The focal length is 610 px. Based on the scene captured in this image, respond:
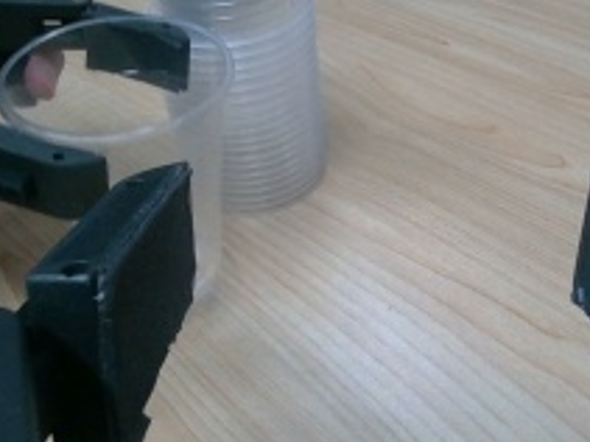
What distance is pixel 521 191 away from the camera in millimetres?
287

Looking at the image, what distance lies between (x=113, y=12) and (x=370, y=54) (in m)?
0.208

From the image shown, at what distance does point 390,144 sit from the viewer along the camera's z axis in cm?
32.1

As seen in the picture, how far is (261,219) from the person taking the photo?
0.947 feet

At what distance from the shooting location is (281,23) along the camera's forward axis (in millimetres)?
241

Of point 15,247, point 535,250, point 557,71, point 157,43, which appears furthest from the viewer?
point 557,71

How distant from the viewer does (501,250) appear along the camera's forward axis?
264 mm

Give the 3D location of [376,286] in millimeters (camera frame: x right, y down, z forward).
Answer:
(34, 27, 256)

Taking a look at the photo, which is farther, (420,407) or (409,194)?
(409,194)

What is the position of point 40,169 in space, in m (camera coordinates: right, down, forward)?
(-0.068, -0.014, 0.167)

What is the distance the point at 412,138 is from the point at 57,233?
18.4cm

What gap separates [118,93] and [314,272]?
0.108 m

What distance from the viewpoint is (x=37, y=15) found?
0.214m

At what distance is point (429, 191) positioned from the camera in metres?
0.292

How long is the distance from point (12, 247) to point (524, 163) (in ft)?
0.820

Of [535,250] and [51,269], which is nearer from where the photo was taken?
[51,269]

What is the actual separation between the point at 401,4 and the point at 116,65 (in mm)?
276

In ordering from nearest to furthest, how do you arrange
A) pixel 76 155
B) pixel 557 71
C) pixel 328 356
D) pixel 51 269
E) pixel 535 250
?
pixel 51 269
pixel 76 155
pixel 328 356
pixel 535 250
pixel 557 71

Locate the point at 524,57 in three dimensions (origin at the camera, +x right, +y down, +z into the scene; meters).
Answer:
(0.145, -0.103, 0.370)

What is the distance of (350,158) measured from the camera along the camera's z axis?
0.315m

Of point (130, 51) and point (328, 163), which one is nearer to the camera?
point (130, 51)

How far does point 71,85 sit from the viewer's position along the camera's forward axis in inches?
8.32

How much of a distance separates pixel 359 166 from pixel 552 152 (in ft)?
0.329
